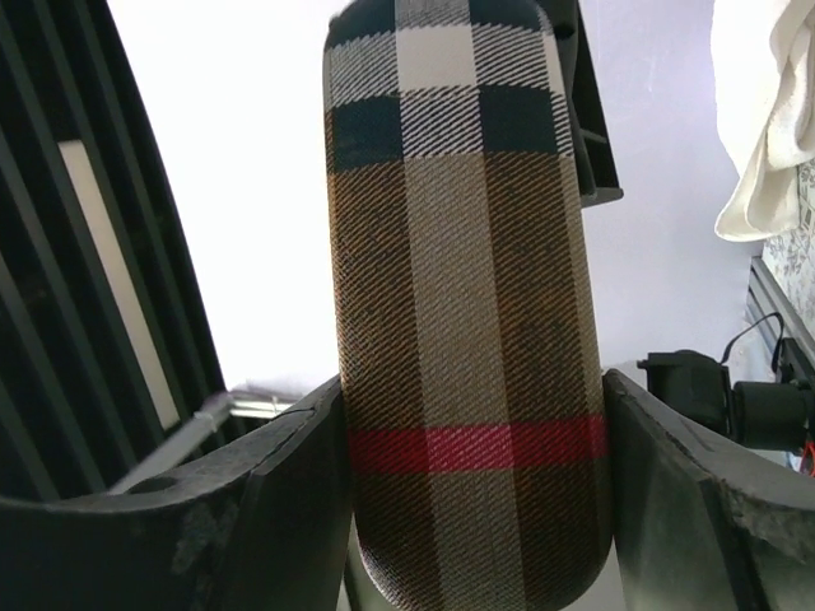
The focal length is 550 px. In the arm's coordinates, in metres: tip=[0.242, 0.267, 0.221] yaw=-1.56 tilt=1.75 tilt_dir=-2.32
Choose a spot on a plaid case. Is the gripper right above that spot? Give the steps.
Plaid case: at (478, 435)
Where the gripper would land: right of the picture
Offset right in the picture ≈ -0.042 m
Offset up in the picture ≈ 0.000 m
Picture right, in the arm's axes = (cos(yaw), sin(yaw)) = (cos(-1.56), sin(-1.56)) = (0.011, -1.000)
Picture up, in the arm's axes = (-sin(yaw), cos(yaw)) = (1.000, 0.011)
Move = offset right × picture right + offset up × picture up = -0.042 × (0.011, -1.000) + 0.000 × (1.000, 0.011) = (0.000, 0.042) m
Target = tip + move = (0.242, 0.267) + (0.000, 0.042) = (0.242, 0.309) m
Length of the move = √(0.000² + 0.042²) = 0.042 m
Lined up (within 0.02 m)? 0.042 ≥ 0.02, so no
